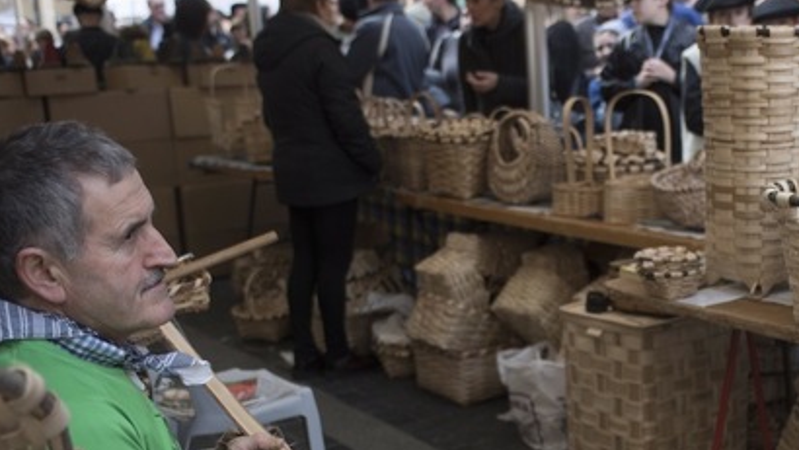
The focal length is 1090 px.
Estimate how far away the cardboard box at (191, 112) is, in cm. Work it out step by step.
Opposite edges: (189, 86), (189, 137)
True size ≈ 35.3 cm
Apparent size = 137 − 86 = 51 px
Distance = focal length × true size / apparent size = 1090 × 35.3 / 51 = 754.5 cm
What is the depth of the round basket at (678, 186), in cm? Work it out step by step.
Opposite edges: (701, 151), (701, 231)
True size ≈ 27.3 cm
Apparent size = 231 − 151 = 80 px
Distance = focal length × true size / apparent size = 1090 × 27.3 / 80 = 372.0 cm
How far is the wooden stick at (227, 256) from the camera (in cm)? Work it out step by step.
Opposite edges: (165, 275), (279, 238)
True size ≈ 26.3 cm
Apparent size = √((279 − 165)² + (275 − 238)²) = 120 px
Distance = focal length × true size / apparent size = 1090 × 26.3 / 120 = 238.9 cm
